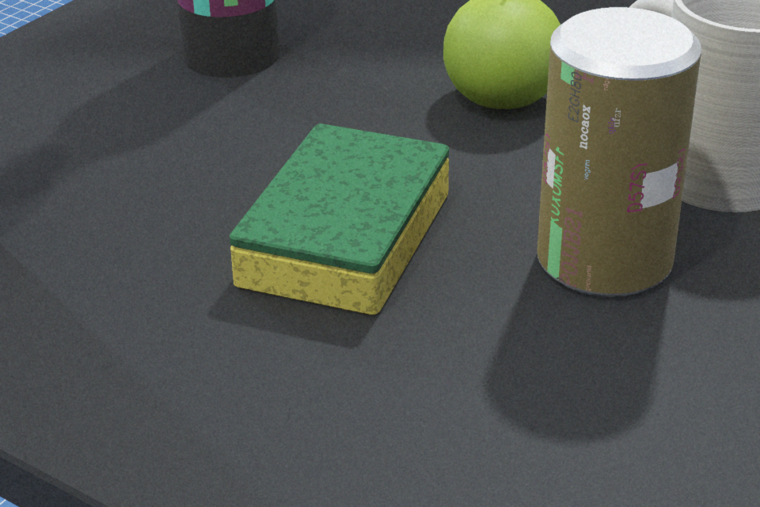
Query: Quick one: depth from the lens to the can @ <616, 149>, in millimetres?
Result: In camera coordinates, the can @ <616, 149> has a depth of 621 millimetres.
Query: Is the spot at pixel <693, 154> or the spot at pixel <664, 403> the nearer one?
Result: Between the spot at pixel <693, 154> and the spot at pixel <664, 403>, the one that comes first in depth is the spot at pixel <664, 403>.
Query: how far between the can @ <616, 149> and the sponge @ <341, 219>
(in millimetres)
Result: The sponge @ <341, 219> lies at a distance from the can @ <616, 149> of about 136 millimetres.
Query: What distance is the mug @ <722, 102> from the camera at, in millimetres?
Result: The mug @ <722, 102> appears at a camera distance of 697 millimetres.
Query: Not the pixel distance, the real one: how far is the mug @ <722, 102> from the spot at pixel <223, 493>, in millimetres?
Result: The actual distance between the mug @ <722, 102> and the spot at pixel <223, 493> is close to 315 millimetres.
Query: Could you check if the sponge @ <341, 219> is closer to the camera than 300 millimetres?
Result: no
